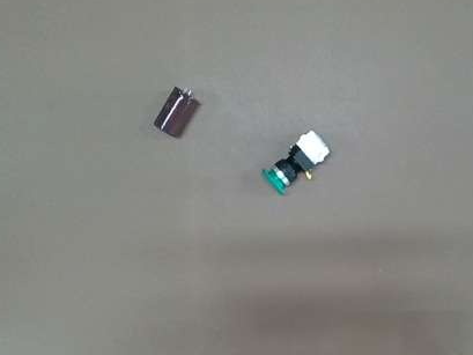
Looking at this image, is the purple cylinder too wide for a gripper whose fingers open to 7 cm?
No
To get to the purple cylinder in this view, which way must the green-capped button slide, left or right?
Left
